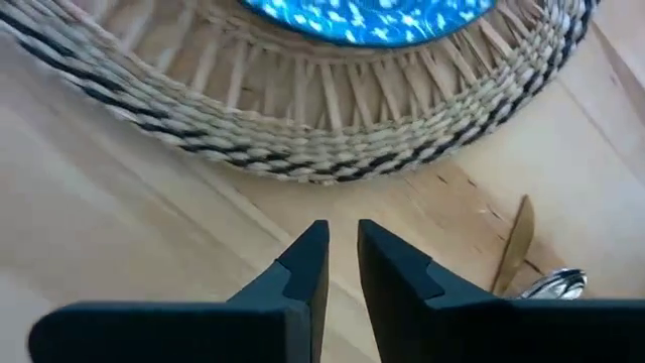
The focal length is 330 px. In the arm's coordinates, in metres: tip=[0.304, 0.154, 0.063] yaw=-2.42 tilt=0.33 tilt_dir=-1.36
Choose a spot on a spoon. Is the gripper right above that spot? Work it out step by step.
Spoon: pixel (556, 284)
Where the gripper would land: (320, 206)
Offset right in the picture ~ 0.158 m
Offset up in the picture ~ -0.057 m
Picture right, in the arm's axes = (cos(yaw), sin(yaw)) = (cos(-2.42), sin(-2.42)) = (-0.751, -0.661)
Picture up, in the arm's axes = (-sin(yaw), cos(yaw)) = (0.661, -0.751)
Move = offset right * picture right + offset up * picture up = 0.158 * (-0.751, -0.661) + (-0.057) * (0.661, -0.751) = (-0.156, -0.062) m
Goal = tip + move = (0.304, 0.154) + (-0.156, -0.062) = (0.148, 0.092) m
Length of the move = sqrt((-0.156)**2 + (-0.062)**2) = 0.168 m
Lined up (within 0.02 m)? 0.168 >= 0.02, so no
